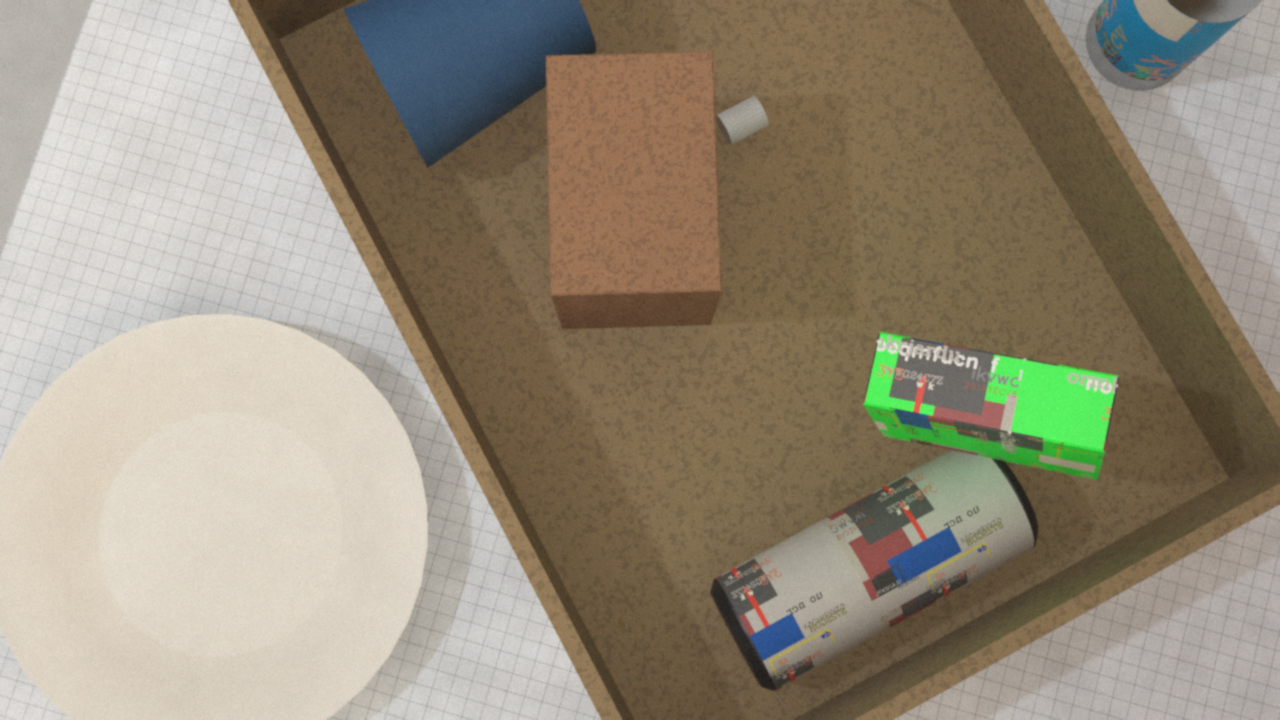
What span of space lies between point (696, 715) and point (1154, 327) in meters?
0.27

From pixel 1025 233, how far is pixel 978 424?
0.534 feet

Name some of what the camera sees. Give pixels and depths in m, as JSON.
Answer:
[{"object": "cap", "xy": [742, 120], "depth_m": 0.639}, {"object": "can", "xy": [874, 564], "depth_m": 0.575}]

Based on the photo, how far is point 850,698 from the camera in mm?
596

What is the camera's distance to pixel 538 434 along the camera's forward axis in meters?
0.64

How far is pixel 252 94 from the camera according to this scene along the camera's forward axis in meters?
0.66

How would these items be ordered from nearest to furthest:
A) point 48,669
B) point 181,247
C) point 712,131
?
point 712,131 → point 48,669 → point 181,247

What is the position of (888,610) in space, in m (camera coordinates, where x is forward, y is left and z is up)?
(0.579, -0.102, -0.103)

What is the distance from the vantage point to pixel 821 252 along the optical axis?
0.65 meters

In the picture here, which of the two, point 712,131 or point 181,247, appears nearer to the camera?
point 712,131

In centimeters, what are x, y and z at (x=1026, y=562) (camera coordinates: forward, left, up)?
(62.8, -17.2, -9.0)

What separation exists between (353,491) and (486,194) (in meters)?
0.15

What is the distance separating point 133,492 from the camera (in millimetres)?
630

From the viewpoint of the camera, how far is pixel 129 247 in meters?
0.65

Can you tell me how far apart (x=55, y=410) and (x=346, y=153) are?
0.17 meters

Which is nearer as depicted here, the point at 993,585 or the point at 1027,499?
the point at 1027,499

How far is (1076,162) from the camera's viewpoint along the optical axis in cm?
61.8

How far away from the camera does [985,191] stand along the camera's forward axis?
0.65 metres
